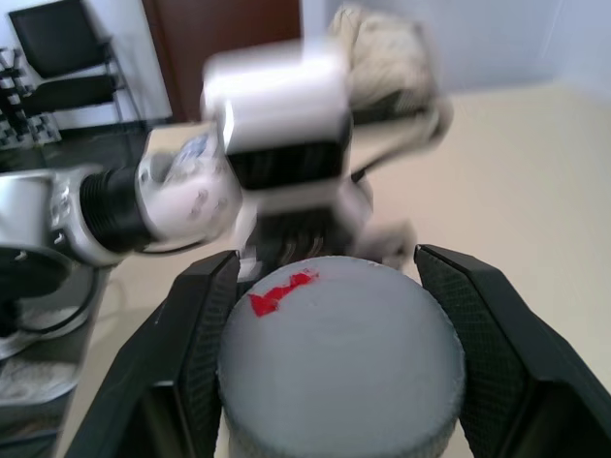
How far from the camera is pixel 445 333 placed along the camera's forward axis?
0.077 meters

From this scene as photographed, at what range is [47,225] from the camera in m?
0.227

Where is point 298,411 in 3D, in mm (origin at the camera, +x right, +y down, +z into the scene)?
(-1, 32, 67)

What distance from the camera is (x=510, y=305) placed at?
69 mm

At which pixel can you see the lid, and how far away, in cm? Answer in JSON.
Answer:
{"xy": [336, 370], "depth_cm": 7.1}

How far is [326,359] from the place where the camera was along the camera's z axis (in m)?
0.073

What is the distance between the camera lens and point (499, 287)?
0.242ft

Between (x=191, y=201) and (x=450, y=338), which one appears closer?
(x=450, y=338)

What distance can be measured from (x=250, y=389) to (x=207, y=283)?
0.073 feet

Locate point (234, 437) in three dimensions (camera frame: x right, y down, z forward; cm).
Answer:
(-1.3, 3.8, 6.9)

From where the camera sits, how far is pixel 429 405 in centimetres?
6.7

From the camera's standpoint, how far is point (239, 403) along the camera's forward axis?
68 mm

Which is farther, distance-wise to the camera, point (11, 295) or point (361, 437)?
point (11, 295)

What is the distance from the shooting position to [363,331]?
77 mm

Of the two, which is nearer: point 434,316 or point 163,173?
point 434,316

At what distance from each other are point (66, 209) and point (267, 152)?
168 mm

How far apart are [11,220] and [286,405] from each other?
23.4cm

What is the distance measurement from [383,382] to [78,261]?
0.234 metres
